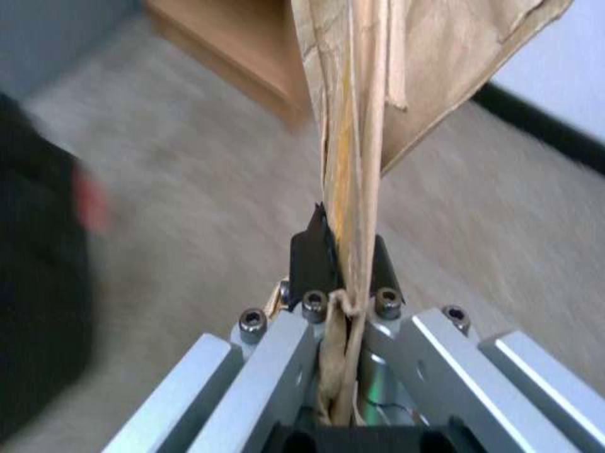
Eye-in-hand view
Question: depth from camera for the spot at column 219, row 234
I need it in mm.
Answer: The z-distance from the camera to the spot at column 219, row 234 is 504 millimetres.

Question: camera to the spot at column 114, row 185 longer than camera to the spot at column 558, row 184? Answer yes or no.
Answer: No.

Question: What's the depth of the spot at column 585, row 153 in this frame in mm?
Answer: Seen from the camera, the spot at column 585, row 153 lies at a depth of 631 millimetres.

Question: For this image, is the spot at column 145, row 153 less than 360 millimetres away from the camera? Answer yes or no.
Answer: No.

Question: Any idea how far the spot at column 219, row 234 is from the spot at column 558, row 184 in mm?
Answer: As the crow flies, the spot at column 219, row 234 to the spot at column 558, row 184 is 674 millimetres.

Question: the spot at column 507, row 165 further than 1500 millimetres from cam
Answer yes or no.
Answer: No.

